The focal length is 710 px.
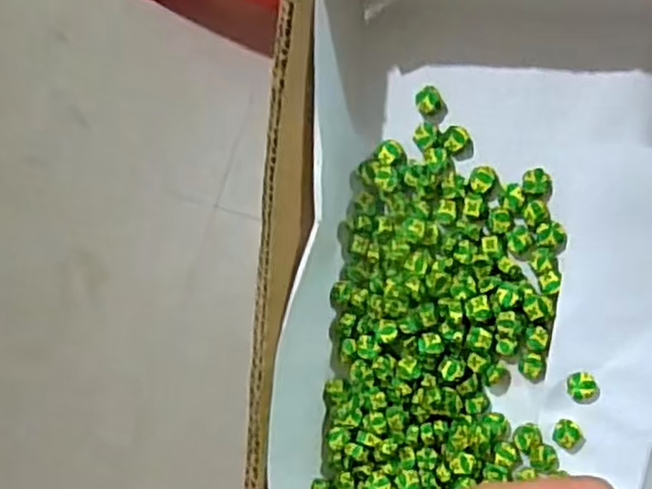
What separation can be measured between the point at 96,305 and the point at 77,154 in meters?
0.176

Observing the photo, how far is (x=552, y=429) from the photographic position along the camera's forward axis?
1.051 feet

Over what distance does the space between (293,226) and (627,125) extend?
159mm

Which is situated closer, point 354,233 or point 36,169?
point 354,233

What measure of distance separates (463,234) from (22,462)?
2.275 feet

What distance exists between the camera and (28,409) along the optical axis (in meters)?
0.854

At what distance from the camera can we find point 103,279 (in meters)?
0.875

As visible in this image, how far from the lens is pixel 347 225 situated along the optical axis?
1.170ft

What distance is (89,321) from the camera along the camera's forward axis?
34.16 inches

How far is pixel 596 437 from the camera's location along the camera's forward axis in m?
0.315

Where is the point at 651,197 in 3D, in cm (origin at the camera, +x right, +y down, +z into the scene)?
(14.9, -2.1, 31.3)

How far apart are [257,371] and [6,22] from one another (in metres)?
0.810

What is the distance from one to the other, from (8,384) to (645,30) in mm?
784

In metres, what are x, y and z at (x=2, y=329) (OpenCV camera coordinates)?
(-0.365, 0.106, 0.879)

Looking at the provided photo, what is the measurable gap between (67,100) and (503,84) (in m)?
0.699

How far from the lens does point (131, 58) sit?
35.63 inches

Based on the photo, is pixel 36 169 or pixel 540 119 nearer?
pixel 540 119

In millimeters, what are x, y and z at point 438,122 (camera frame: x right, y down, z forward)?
(56, -57, 351)

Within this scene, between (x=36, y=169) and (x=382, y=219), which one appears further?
(x=36, y=169)

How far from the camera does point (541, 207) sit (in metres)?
0.327

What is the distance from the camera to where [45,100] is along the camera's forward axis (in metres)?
0.938
